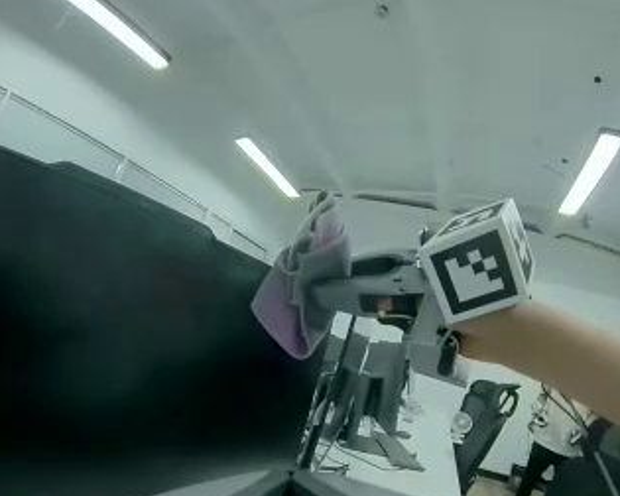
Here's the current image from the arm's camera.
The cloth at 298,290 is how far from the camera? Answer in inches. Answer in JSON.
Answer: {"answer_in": 11.6}
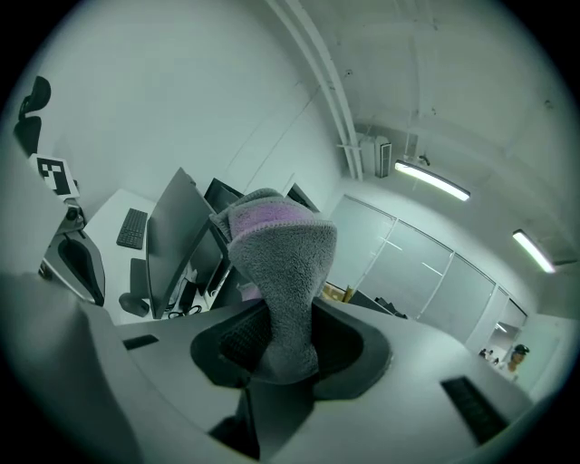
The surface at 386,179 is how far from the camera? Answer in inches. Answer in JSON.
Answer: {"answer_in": 95.0}
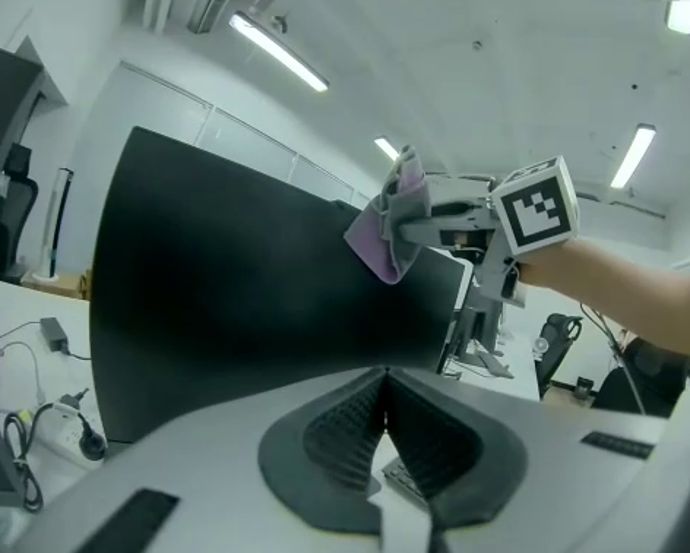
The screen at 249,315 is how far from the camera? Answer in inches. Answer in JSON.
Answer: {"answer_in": 8.7}
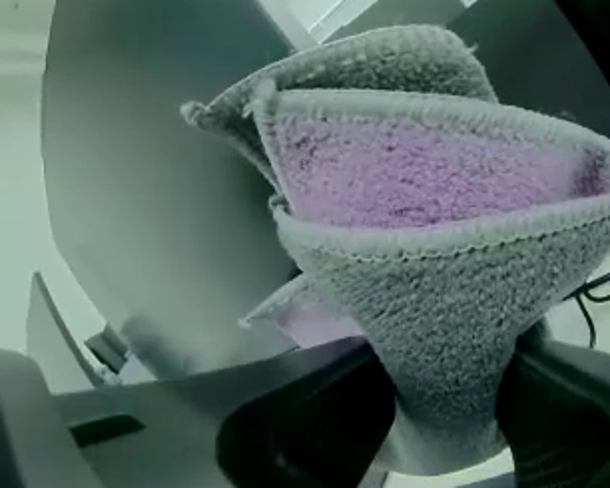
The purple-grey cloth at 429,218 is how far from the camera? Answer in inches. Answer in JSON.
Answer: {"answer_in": 2.7}
